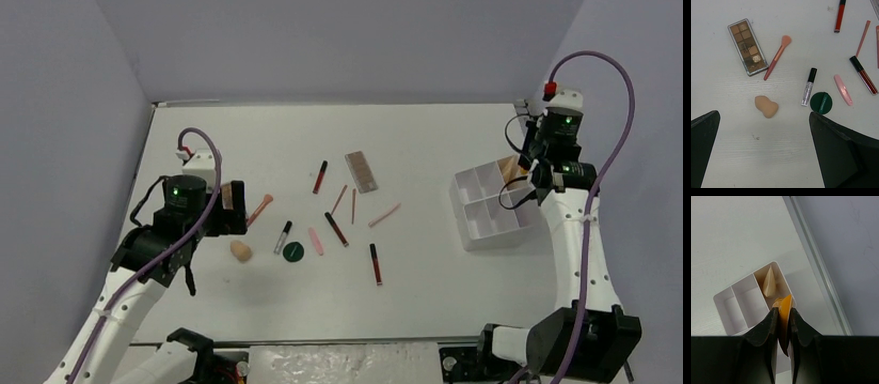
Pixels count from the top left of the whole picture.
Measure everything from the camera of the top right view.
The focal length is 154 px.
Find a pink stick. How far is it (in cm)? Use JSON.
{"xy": [842, 89], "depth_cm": 35.1}
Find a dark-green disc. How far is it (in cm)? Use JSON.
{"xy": [821, 103], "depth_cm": 34.7}
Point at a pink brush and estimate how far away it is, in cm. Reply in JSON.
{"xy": [777, 57], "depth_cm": 35.2}
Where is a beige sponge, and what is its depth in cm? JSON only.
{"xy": [766, 106], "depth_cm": 32.1}
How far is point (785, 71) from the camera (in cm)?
35.8
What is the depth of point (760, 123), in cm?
35.0
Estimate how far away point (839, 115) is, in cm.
35.1
